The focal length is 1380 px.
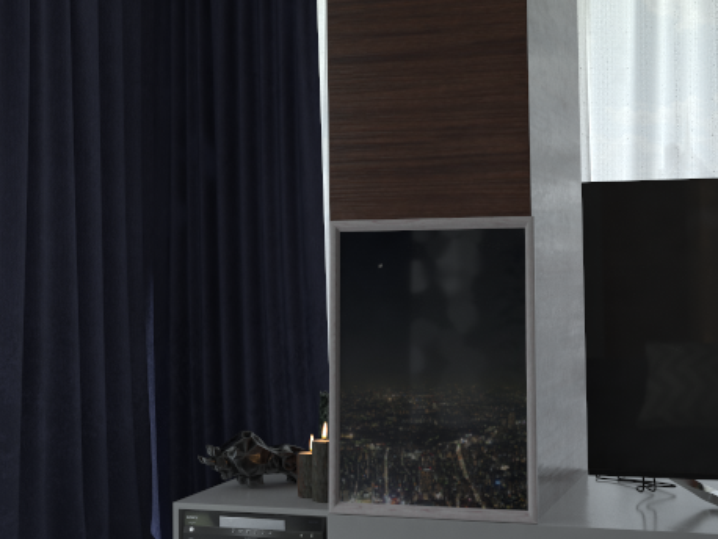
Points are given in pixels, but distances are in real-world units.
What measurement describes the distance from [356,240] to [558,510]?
2.65 feet

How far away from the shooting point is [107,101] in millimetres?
4748

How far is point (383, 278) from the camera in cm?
334

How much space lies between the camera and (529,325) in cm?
322

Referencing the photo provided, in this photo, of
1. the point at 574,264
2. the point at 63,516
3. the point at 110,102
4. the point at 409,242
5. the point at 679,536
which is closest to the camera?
the point at 679,536

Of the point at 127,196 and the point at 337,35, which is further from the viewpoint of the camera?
the point at 127,196

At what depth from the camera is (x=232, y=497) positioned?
3594 millimetres

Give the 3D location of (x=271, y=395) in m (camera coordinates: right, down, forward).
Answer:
(-0.31, 0.45, 4.94)

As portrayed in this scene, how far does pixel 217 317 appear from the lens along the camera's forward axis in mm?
5057

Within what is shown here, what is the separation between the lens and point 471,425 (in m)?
3.26

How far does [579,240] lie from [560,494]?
2.50ft

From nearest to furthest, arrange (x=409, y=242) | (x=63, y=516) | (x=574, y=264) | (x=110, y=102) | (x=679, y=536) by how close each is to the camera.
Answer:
(x=679, y=536) < (x=409, y=242) < (x=574, y=264) < (x=63, y=516) < (x=110, y=102)

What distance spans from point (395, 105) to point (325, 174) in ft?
5.24

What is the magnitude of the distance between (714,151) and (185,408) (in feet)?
6.83

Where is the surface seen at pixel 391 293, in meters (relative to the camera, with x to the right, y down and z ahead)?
(0.08, 0.06, 3.33)

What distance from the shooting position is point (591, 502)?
11.4 ft

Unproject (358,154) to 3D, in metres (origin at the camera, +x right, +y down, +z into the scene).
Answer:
(0.00, -0.28, 3.37)

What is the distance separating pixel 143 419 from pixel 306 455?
61.8 inches

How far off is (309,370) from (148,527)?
0.82m

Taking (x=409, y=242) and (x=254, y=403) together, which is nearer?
(x=409, y=242)

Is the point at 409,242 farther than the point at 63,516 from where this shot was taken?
No

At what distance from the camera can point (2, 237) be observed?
4.12 metres

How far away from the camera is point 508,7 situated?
3.25 metres
